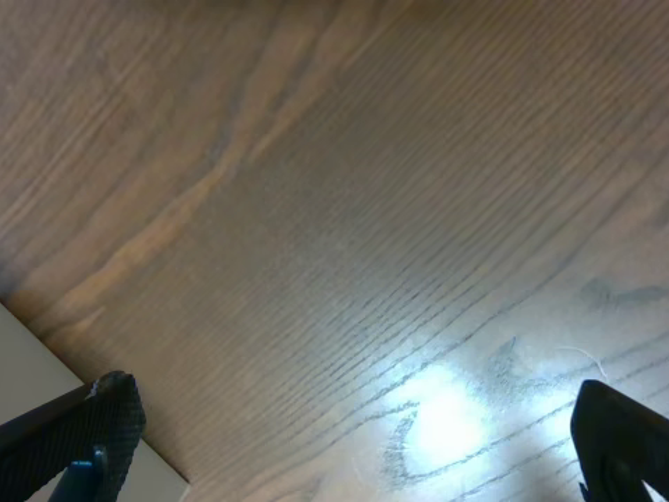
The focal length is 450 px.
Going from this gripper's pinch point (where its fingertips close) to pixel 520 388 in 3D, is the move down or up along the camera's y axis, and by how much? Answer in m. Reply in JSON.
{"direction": "down", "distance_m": 0.050}

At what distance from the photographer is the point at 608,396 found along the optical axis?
3.12 inches

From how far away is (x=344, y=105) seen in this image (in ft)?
0.823

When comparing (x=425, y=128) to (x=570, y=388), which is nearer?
(x=425, y=128)

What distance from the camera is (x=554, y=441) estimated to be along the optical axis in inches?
10.87

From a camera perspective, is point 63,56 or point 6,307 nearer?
point 63,56

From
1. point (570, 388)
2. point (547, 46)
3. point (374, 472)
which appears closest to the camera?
point (547, 46)

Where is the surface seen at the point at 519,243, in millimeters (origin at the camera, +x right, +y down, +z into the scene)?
(105, -4, 253)

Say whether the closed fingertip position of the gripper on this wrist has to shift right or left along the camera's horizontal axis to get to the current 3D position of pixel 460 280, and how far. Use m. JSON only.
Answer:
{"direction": "right", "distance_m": 0.071}

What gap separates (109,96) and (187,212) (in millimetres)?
81

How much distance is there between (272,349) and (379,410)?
7.9 cm

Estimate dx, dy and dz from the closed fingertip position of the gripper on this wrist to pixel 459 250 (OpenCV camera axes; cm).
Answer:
(6.9, -3.5, 16.4)

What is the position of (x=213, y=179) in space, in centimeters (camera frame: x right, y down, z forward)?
(-7.1, -4.3, 27.1)

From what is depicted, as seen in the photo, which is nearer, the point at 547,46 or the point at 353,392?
the point at 547,46

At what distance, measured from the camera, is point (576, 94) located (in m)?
0.232

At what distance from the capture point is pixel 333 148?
0.842 feet

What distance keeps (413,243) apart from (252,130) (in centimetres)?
11.3

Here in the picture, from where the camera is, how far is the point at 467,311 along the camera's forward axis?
0.266m

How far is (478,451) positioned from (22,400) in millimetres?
282

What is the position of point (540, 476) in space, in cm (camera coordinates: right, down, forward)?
(13.2, 14.4, 28.3)

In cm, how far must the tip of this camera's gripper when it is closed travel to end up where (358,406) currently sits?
20.7

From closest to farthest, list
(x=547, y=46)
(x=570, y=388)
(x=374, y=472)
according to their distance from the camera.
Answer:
(x=547, y=46) → (x=570, y=388) → (x=374, y=472)

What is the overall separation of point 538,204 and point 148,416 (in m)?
0.288

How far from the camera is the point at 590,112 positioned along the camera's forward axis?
23.3 centimetres

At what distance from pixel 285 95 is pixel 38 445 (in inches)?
8.60

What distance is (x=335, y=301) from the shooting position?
27.7cm

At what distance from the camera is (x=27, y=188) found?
29.1 centimetres
